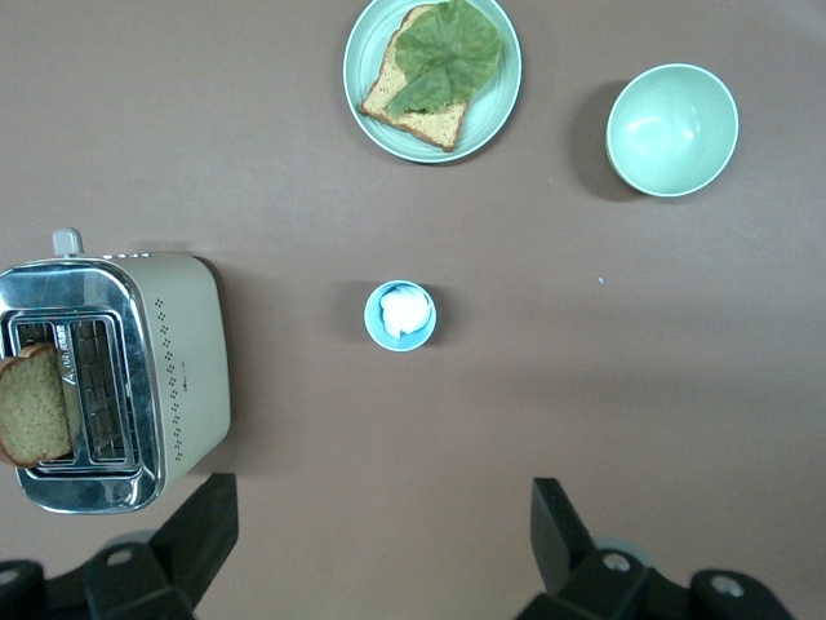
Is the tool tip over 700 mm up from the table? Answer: nope
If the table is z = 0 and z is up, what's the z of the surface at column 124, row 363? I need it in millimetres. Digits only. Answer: 175
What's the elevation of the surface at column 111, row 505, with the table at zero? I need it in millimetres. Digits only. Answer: 173
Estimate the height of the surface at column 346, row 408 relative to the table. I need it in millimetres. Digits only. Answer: 0
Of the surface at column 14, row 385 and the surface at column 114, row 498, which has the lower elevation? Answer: surface at column 114, row 498
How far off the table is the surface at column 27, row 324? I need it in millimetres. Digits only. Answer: 175
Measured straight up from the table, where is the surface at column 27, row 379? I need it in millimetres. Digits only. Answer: 195
